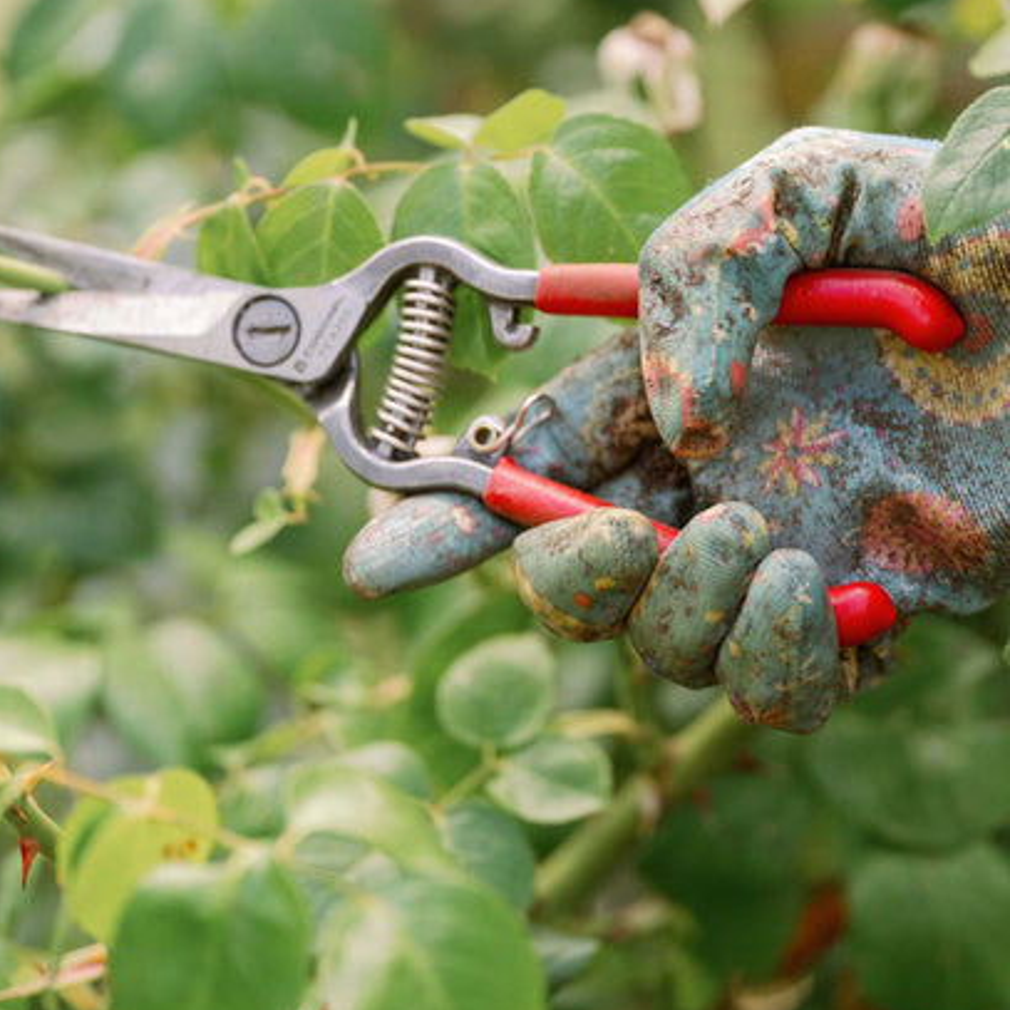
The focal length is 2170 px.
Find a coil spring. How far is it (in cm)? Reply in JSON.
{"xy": [415, 363], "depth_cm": 39.9}
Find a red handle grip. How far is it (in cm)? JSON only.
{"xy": [797, 299], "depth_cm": 37.7}
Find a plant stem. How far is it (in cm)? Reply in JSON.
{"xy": [639, 807], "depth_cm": 52.5}
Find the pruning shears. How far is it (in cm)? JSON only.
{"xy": [420, 353], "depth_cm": 39.9}
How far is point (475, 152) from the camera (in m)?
0.422
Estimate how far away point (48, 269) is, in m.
0.423
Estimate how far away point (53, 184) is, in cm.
70.9
